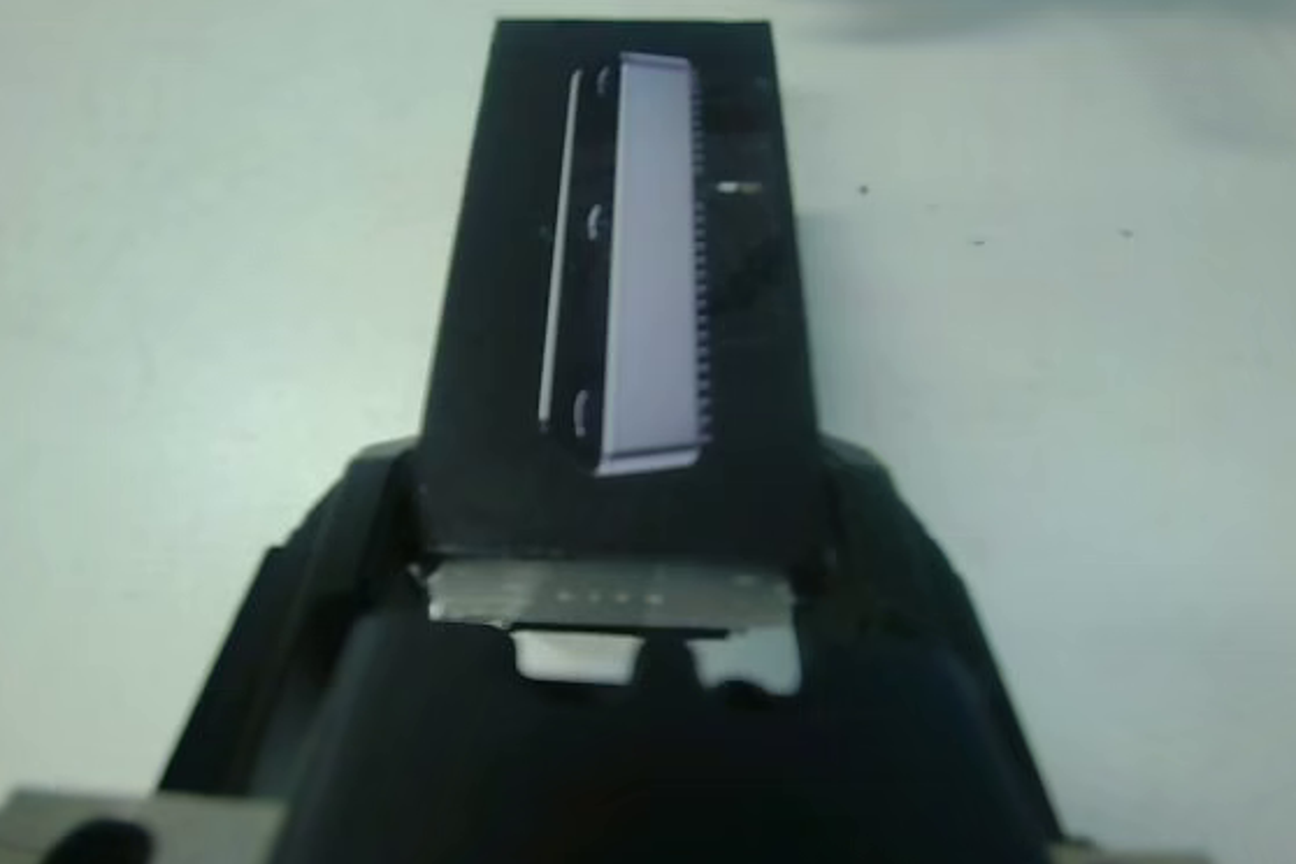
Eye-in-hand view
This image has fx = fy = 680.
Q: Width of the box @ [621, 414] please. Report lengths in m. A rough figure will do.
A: 0.05 metres
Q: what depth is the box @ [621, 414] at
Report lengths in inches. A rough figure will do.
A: 4 inches
